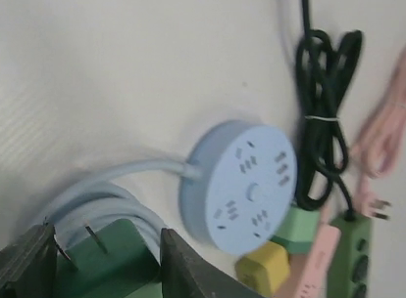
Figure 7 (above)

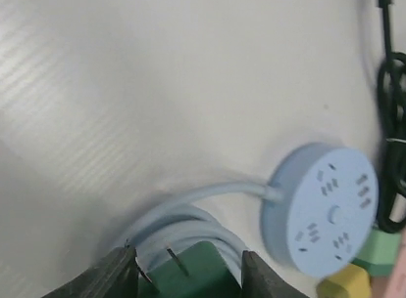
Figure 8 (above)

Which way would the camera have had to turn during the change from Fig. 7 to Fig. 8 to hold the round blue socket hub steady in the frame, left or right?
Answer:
right
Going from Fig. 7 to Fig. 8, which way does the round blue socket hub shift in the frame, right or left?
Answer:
right
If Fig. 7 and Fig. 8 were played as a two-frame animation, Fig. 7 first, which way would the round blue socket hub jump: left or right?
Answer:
right
